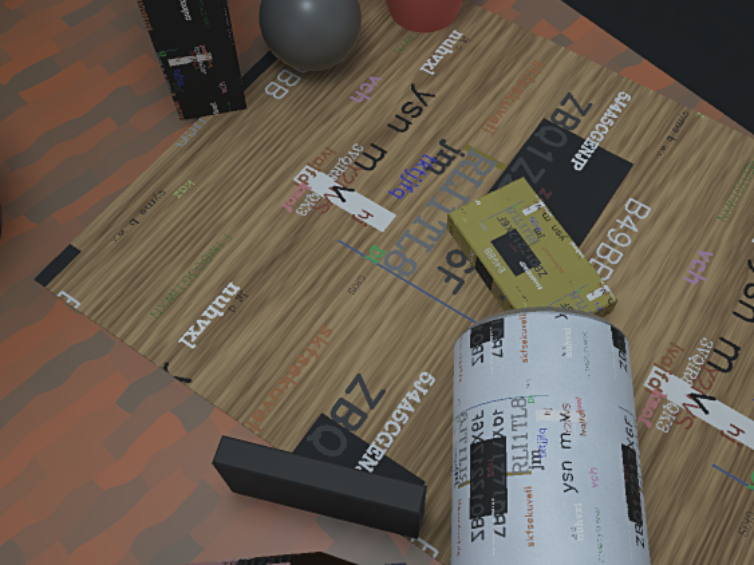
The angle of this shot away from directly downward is 28°.
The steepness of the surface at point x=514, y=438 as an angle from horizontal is 25°.
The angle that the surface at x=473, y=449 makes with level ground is 56°.
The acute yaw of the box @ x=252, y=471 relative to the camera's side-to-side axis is 15°.
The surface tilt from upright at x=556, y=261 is 90°.
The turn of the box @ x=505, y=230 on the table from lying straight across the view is 61°.
